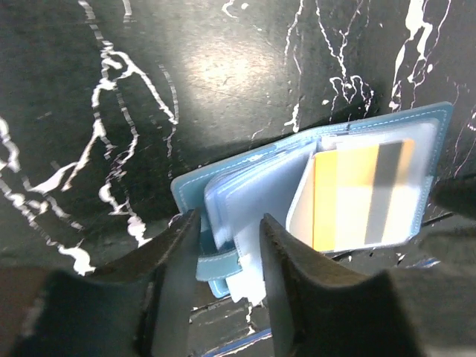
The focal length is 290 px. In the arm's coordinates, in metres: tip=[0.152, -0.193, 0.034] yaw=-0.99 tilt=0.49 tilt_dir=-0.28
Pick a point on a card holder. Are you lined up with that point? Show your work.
Card holder: at (258, 181)
Spot straight below the gripper: (228, 217)
Error right in the image ≈ 0.019 m
Error up in the image ≈ 0.014 m
Image right, in the arm's axes = (cos(yaw), sin(yaw)) = (cos(-0.99), sin(-0.99)) = (0.549, -0.836)
Image up, in the arm's axes = (-sin(yaw), cos(yaw)) = (0.836, 0.549)
Move = error right × image right + error up × image up = 0.019 × (0.549, -0.836) + 0.014 × (0.836, 0.549) = (0.022, -0.008) m
Goal = tip + move = (0.152, -0.193) + (0.022, -0.008) = (0.174, -0.201) m
Distance to move = √(0.022² + (-0.008)²) = 0.023 m
Lined up (within 0.02 m)? 0.023 ≥ 0.02, so no
